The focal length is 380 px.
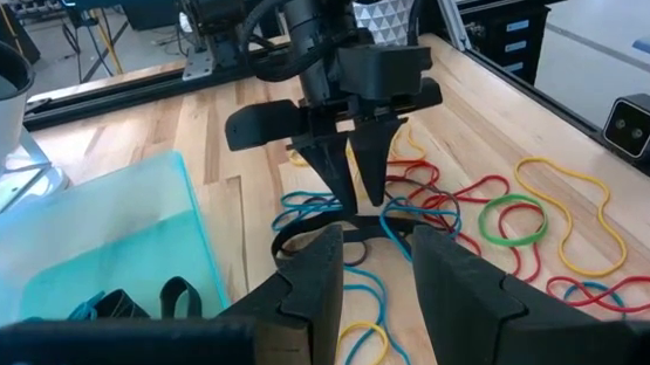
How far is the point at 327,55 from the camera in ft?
0.923

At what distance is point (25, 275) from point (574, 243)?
1.587 feet

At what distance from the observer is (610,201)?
0.307 metres

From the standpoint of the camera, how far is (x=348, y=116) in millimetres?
306

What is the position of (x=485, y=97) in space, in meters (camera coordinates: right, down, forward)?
(0.204, -0.108, 0.470)

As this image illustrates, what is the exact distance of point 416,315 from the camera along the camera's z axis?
0.266 metres

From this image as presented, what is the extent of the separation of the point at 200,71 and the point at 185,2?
4.61 inches

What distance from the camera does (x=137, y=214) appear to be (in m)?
0.387

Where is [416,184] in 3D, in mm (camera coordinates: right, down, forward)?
(90, 2, 369)

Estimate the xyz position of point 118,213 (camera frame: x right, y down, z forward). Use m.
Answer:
(-0.201, 0.030, 0.380)

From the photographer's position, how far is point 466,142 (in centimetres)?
40.6

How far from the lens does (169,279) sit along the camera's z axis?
335mm

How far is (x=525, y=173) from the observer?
35.2cm

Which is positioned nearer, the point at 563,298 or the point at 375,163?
the point at 563,298

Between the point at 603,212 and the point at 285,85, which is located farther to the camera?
the point at 285,85

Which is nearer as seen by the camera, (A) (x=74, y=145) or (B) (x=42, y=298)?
(B) (x=42, y=298)

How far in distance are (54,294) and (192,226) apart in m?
0.127

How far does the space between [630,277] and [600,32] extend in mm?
2458

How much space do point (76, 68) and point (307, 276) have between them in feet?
13.982

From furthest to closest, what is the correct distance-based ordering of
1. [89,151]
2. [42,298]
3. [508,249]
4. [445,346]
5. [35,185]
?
[89,151] > [35,185] > [42,298] > [508,249] > [445,346]

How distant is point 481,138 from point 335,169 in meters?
0.199

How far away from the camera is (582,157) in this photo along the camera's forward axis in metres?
0.354

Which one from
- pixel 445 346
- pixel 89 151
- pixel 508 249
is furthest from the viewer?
pixel 89 151
